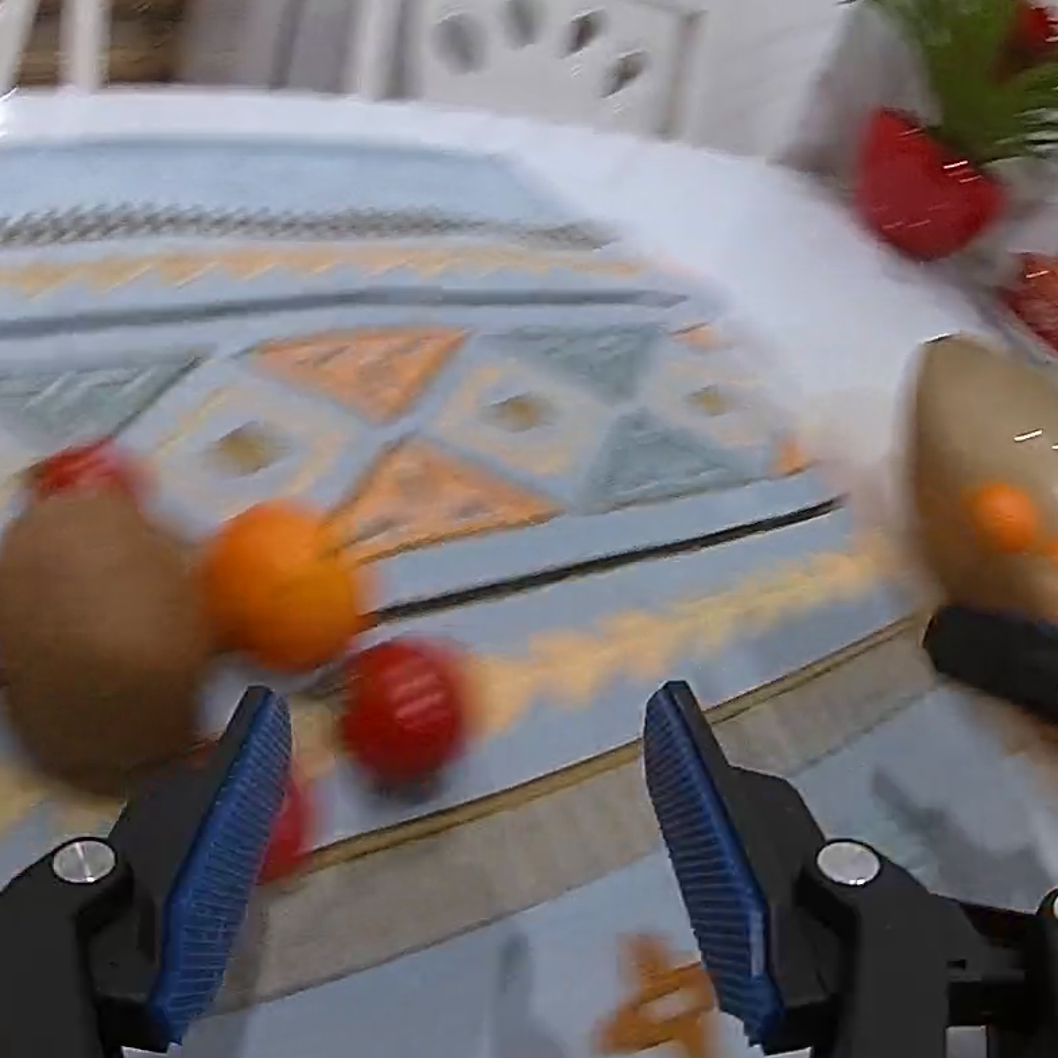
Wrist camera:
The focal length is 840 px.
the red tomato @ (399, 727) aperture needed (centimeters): 2.7
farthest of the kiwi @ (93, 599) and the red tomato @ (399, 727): red tomato
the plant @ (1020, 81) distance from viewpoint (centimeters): 52.6
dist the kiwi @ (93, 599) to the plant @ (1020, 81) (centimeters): 76.2
